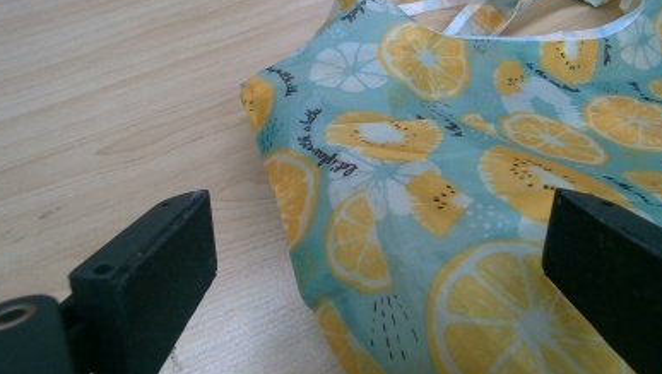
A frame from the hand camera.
> Estimate depth: the spot at pixel (264, 93). Answer in inches.
7 inches
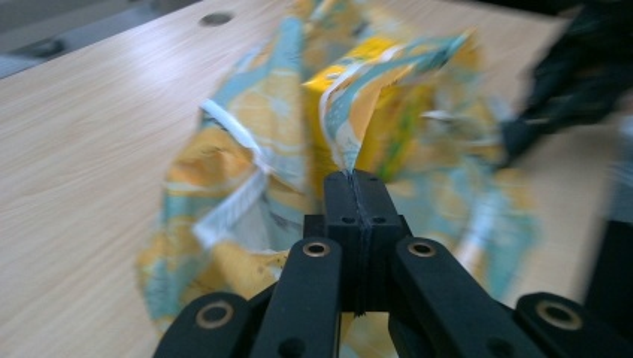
> Estimate depth: the spot at pixel (9, 175). Answer in inches.
11 inches
